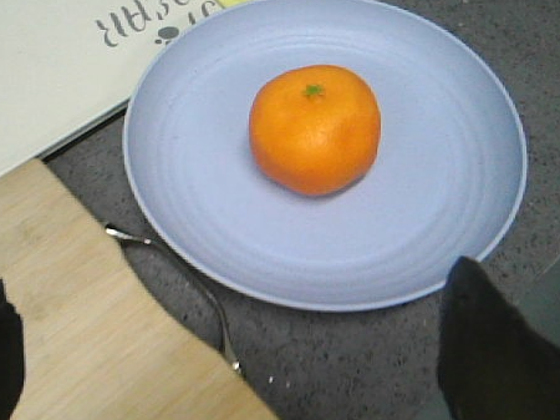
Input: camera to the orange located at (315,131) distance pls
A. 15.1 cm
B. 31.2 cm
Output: B
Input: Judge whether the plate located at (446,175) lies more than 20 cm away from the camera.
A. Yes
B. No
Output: A
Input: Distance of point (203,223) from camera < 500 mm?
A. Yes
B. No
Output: A
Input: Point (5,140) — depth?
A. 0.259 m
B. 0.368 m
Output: B
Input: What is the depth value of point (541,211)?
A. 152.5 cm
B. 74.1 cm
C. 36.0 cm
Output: C
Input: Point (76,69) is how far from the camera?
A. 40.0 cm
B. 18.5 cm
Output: A
